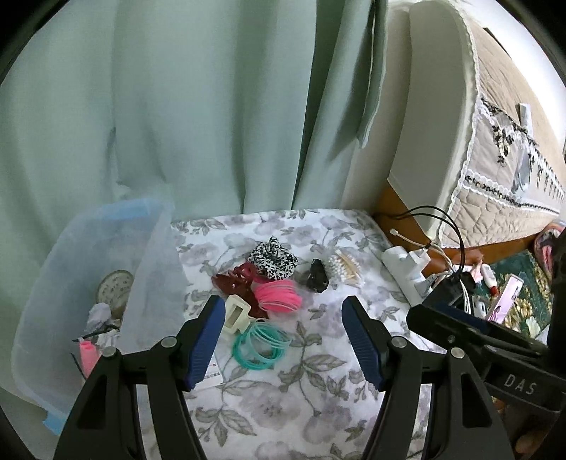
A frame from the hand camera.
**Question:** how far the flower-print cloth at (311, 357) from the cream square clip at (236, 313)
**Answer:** 12.7 centimetres.

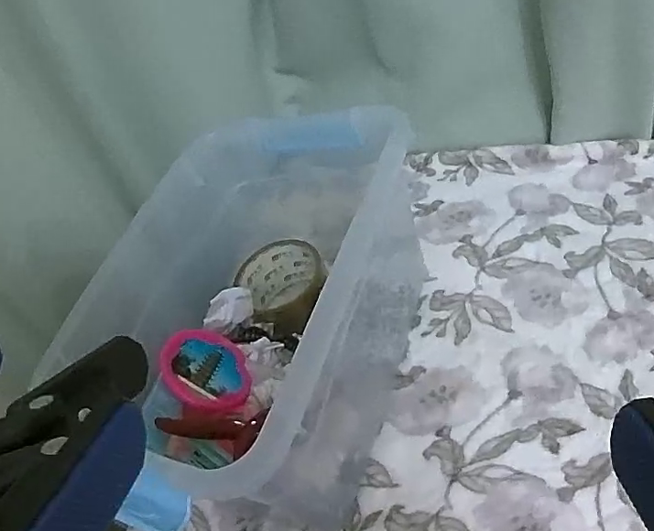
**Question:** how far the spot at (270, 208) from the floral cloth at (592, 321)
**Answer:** 31.1 centimetres.

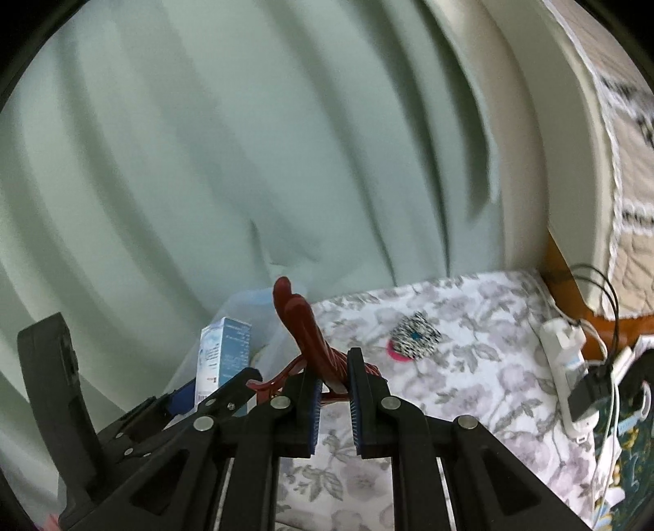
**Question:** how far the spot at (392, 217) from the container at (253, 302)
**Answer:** 30.4 centimetres.

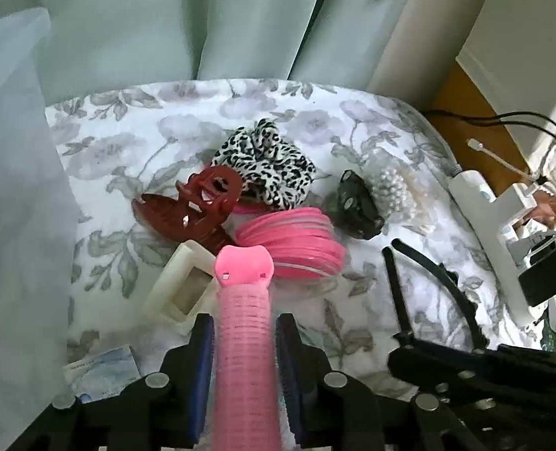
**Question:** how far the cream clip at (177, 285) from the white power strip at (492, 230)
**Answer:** 30.8 centimetres.

